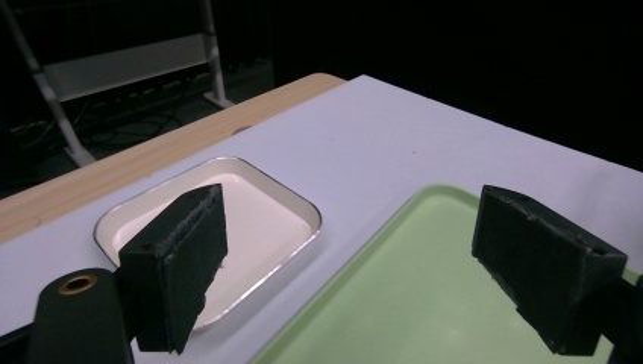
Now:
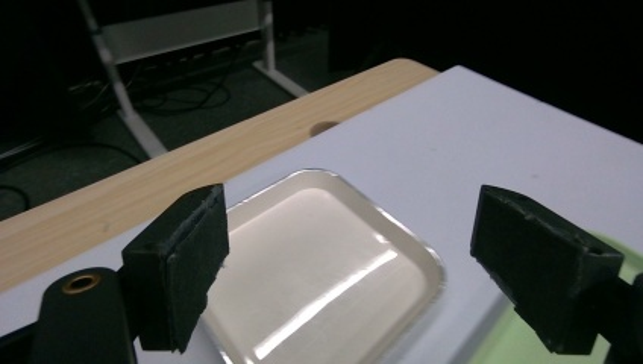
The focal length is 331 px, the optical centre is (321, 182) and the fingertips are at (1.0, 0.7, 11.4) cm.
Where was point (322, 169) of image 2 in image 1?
[233, 156]
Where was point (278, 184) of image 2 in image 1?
[191, 171]
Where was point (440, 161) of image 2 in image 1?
[337, 147]
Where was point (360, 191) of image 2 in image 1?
[263, 172]
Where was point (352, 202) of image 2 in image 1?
[257, 181]
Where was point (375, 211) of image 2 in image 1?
[274, 185]
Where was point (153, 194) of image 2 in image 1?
[85, 193]
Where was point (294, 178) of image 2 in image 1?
[207, 165]
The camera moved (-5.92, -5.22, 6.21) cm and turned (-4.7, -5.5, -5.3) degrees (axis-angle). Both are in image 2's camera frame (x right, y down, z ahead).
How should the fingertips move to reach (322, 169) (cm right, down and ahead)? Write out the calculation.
In image 1: (233, 156)
Lens distortion: small
Without the rotation = (233, 156) rotated by (4.7, 5.5, 5.3) degrees = (269, 123)
Parallax in x = 269 - 322 = -53 px
Pixels from centre = 269 - 321 = -52 px
Depth = (focal length × move right - pixels from centre × move ahead) / parallax = (331 × (-5.92) - (-52) × 6.21) / (-53) = (-1959.52 - (-322.92)) / (-53) = -1636.6 / (-53) = 30.9 cm
Right of the camera = (x - centre x) × depth / focal length = (322 - 321) × 30.9 / 331 = 0.1 cm
Down from the camera = (y - centre y) × depth / focal length = (169 - 182) × 30.9 / 331 = -1.2 cm
From the fingertips = (right, down, depth) - fingertips = (0.1, -1.2, 30.9) - (1.0, 0.7, 11.4) = (-0.9, -1.9, 19.5) cm
Would the fingertips close on that exact spot? no
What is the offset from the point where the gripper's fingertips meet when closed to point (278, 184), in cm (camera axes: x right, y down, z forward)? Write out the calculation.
In image 1: (191, 171)
Lens distortion: small
Without the rotation = (191, 171) rotated by (4.7, 5.5, 5.3) degrees = (228, 134)
Parallax in x = 228 - 278 = -50 px
Pixels from centre = 228 - 321 = -93 px
Depth = (focal length × move right - pixels from centre × move ahead) / parallax = (331 × (-5.92) - (-93) × 6.21) / (-50) = (-1959.52 - (-577.53)) / (-50) = -1381.99 / (-50) = 27.6 cm
Right of the camera = (x - centre x) × depth / focal length = (278 - 321) × 27.6 / 331 = -3.6 cm
Down from the camera = (y - centre y) × depth / focal length = (184 - 182) × 27.6 / 331 = 0.2 cm
From the fingertips = (right, down, depth) - fingertips = (-3.6, 0.2, 27.6) - (1.0, 0.7, 11.4) = (-4.6, -0.5, 16.2) cm
Would the fingertips close on that exact spot? no
